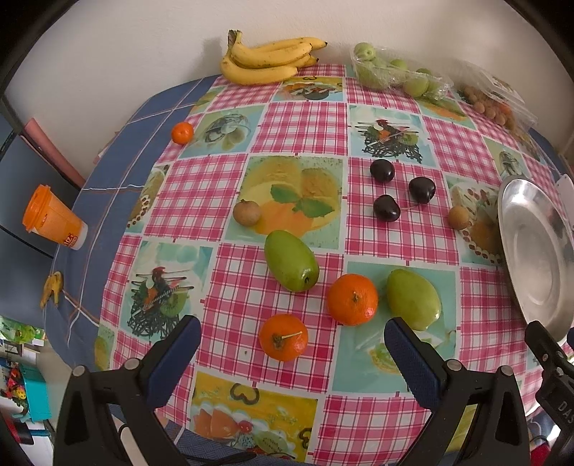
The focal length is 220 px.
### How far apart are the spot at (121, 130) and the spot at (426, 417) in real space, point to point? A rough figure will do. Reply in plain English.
The vector from the spot at (121, 130) to the spot at (426, 417) has a length of 79 cm.

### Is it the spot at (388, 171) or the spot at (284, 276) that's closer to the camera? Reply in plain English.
The nearer to the camera, of the spot at (388, 171) and the spot at (284, 276), is the spot at (284, 276).

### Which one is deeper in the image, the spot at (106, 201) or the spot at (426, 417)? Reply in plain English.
Between the spot at (426, 417) and the spot at (106, 201), the object deeper in the scene is the spot at (106, 201).

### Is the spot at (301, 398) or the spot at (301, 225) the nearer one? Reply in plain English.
Looking at the spot at (301, 398) and the spot at (301, 225), the camera sits closer to the spot at (301, 398).

